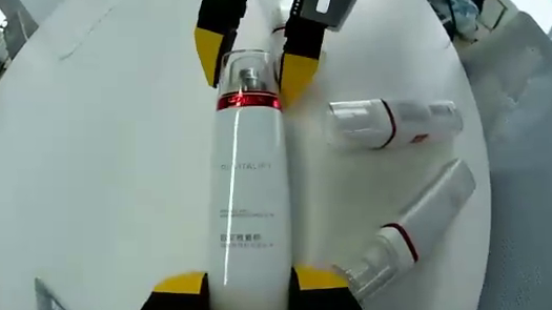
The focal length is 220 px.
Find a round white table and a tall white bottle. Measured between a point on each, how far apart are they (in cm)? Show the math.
Round white table: at (89, 159), depth ≈ 15.9 cm
Tall white bottle: at (247, 201), depth ≈ 9.9 cm
Offset in the image plane ≈ 14.2 cm
Depth offset = 15.9 − 9.9 = 6.0 cm
Straight-line distance = √(offset in the image plane² + depth offset²) = √(14.2² + 6.0²) = 15.4 cm
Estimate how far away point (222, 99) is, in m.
0.12
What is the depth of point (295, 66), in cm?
12.0
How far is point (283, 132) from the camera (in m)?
0.12
